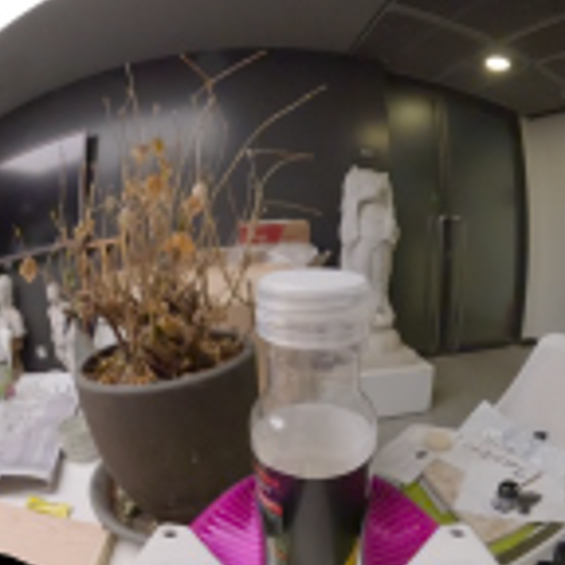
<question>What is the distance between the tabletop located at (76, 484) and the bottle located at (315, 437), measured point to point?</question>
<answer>52.1 cm</answer>
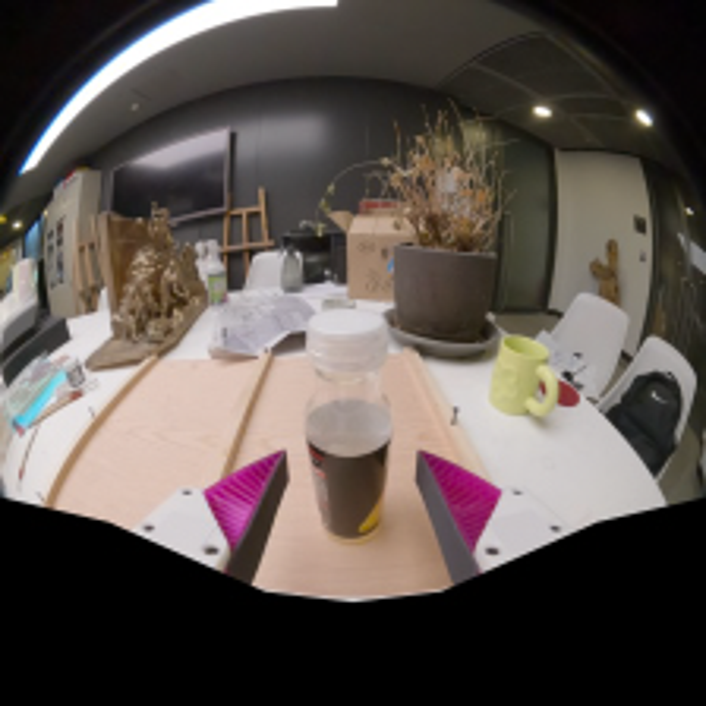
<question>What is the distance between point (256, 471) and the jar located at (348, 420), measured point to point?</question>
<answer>5.6 cm</answer>
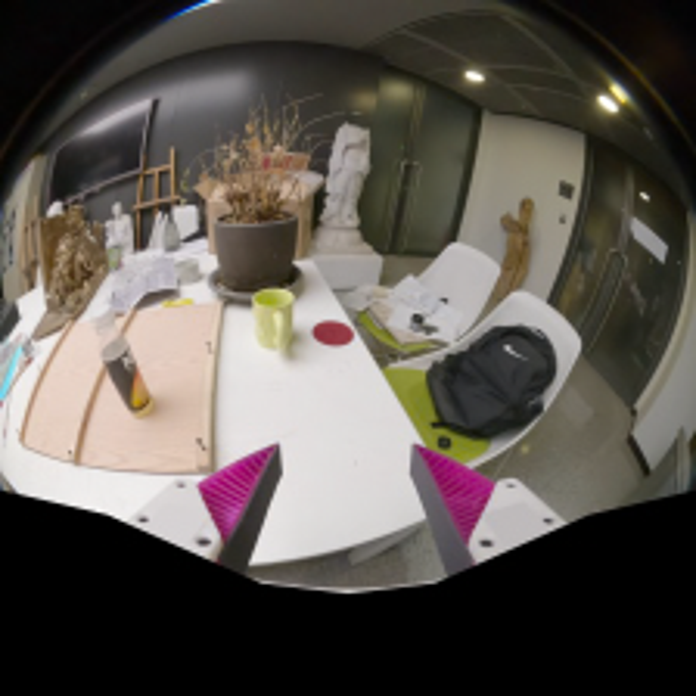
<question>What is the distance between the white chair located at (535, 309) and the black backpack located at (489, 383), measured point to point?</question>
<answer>35.7 cm</answer>
